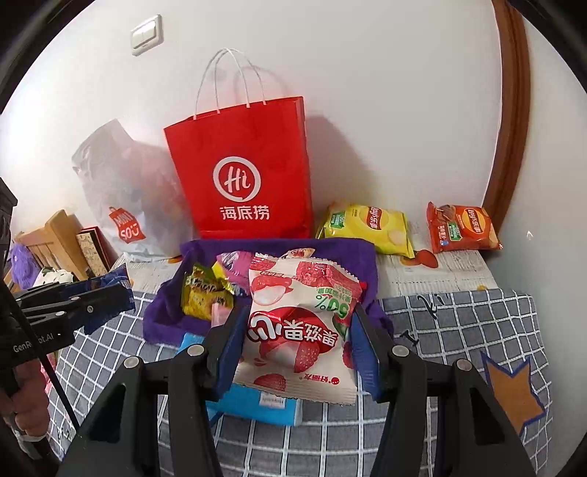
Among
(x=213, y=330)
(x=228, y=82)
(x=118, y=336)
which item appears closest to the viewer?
(x=213, y=330)

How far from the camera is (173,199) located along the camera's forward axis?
0.406m

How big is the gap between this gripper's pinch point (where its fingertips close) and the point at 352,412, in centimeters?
18.8

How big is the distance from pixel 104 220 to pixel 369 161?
60.8cm

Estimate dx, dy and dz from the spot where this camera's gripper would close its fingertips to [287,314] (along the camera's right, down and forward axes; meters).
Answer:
(-0.006, -0.007, -0.029)

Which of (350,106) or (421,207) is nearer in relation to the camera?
(350,106)

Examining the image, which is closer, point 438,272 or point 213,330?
point 213,330

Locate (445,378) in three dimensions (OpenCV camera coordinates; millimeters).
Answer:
(55, 48, 62)

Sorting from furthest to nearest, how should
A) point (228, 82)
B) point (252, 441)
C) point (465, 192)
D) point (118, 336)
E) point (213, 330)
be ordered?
point (465, 192) → point (228, 82) → point (118, 336) → point (252, 441) → point (213, 330)

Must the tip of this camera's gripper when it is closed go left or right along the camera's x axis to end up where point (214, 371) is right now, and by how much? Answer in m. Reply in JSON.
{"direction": "left", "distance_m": 0.031}

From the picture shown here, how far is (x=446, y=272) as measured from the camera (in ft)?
1.187

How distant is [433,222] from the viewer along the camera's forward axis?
42.4 cm

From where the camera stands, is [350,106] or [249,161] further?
[350,106]

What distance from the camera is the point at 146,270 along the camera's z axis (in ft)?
1.412

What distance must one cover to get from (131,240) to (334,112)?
503 mm

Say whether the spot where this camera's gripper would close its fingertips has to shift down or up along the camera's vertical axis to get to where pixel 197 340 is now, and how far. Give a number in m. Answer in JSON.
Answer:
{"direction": "down", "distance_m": 0.074}

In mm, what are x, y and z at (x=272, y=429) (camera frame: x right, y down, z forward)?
(-30, 213, 205)

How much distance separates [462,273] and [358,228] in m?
0.232

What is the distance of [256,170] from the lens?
1.107 ft

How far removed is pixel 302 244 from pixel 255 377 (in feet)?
1.047

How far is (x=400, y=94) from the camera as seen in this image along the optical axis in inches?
12.83

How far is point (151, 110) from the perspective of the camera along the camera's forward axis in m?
0.356

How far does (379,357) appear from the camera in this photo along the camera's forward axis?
0.073 meters

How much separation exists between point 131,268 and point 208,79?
457 millimetres

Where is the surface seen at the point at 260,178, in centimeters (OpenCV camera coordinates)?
(-6.1, -11.5, 34.7)

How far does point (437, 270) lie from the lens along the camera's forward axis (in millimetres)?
369

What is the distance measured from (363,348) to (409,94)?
45.4cm
